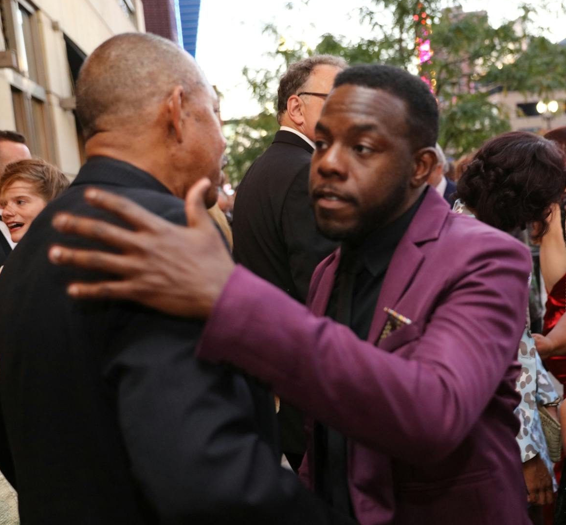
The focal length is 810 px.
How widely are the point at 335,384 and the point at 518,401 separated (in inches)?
29.1

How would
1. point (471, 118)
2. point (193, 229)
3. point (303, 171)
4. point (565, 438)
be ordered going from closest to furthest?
point (193, 229)
point (565, 438)
point (303, 171)
point (471, 118)

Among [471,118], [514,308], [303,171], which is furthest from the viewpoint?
[471,118]

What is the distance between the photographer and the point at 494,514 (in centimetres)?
184

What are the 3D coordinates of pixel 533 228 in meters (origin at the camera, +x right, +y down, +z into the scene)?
(1.33, -0.18, 4.35)

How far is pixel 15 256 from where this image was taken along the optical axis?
178 centimetres

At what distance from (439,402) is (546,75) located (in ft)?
51.6

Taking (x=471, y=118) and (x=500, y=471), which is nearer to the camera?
(x=500, y=471)

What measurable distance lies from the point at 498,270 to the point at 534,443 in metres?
1.32

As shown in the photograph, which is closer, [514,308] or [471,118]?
[514,308]

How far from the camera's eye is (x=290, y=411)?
139 inches

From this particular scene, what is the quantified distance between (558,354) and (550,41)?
13.0m

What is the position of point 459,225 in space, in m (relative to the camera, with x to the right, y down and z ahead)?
(0.42, -0.09, 1.96)

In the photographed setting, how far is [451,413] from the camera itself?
1.53 metres

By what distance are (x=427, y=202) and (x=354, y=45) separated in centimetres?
1364

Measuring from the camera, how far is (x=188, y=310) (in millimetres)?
1405

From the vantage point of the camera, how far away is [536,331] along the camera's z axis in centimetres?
549

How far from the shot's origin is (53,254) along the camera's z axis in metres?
1.38

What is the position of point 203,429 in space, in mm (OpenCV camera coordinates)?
(-139, 291, 1396)

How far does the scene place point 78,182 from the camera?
1.73m

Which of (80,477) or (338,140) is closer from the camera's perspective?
(80,477)

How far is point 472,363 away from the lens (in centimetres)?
161

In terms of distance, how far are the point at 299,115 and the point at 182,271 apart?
9.05ft
